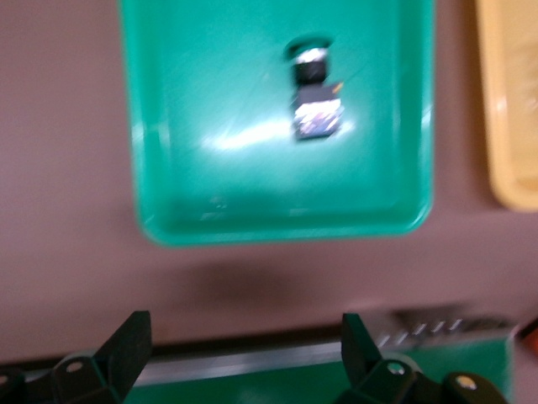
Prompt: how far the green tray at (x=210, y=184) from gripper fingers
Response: around 158 millimeters

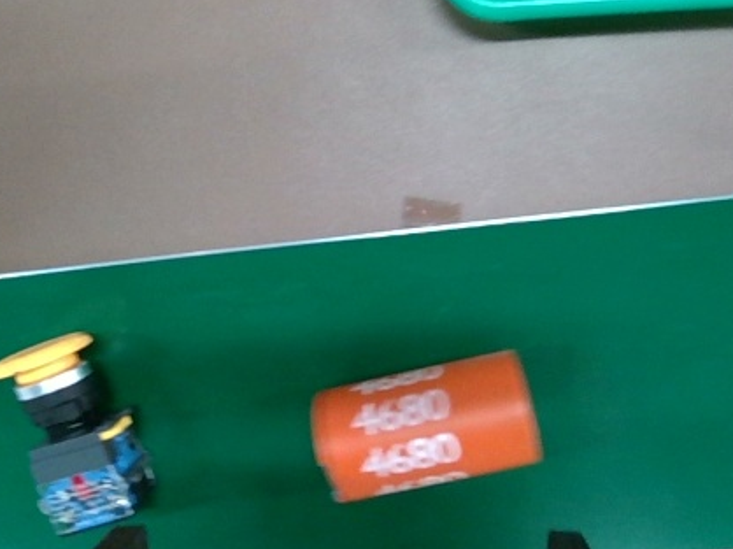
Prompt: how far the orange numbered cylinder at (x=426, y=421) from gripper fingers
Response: around 64 millimeters

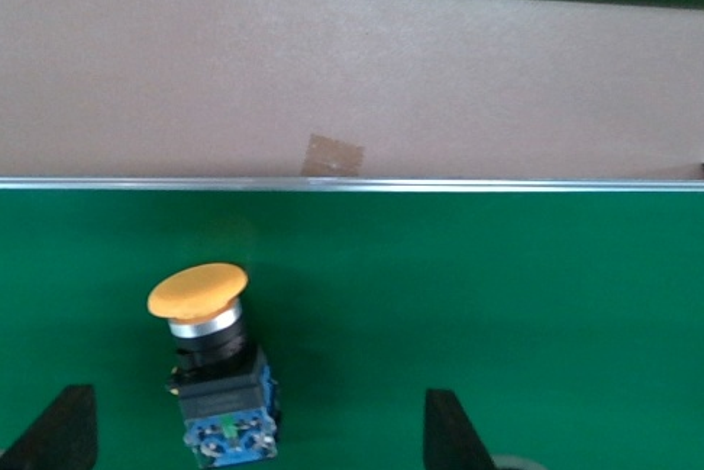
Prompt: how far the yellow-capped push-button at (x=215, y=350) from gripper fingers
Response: around 44 millimeters

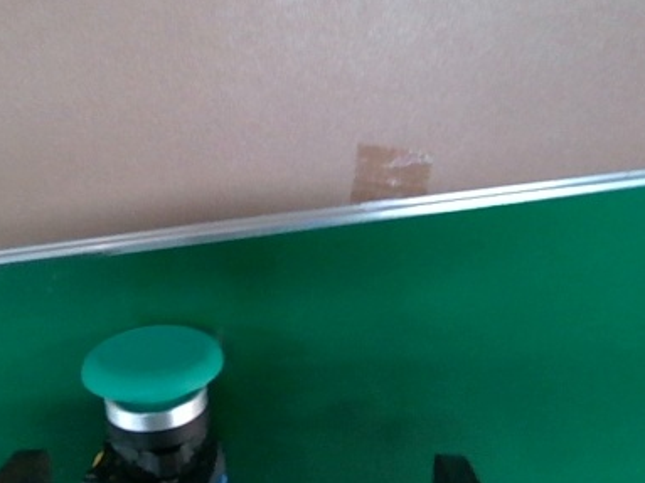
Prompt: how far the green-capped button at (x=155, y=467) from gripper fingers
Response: around 30 millimeters

